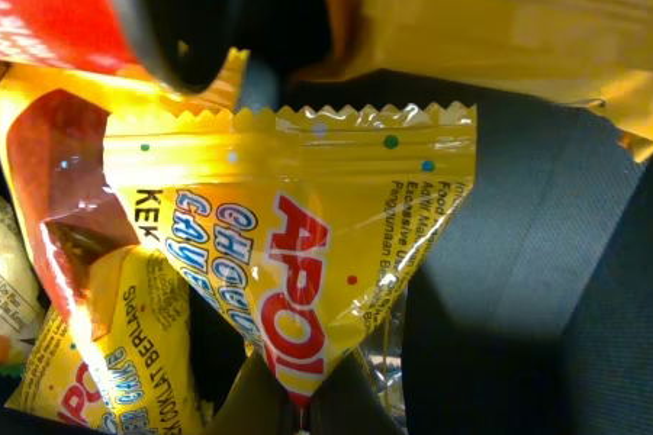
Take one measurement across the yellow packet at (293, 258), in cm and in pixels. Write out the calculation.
Physical span ≈ 4.1 cm
Endpoints: (289, 110), (297, 402)
Span in pixels = √((297 - 289)² + (402 - 110)²) = 292 px
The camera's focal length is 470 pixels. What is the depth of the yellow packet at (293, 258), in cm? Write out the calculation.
Distance from the camera = focal length · physical span / span in pixels = 470 · 4.1 / 292 = 6.6 cm
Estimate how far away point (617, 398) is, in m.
0.102
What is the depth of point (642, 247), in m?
0.101
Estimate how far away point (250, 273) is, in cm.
7.3
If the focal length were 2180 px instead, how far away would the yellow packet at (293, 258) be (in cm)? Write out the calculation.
Distance from the camera = focal length · physical span / span in pixels = 2180 · 4.1 / 292 = 30.6 cm
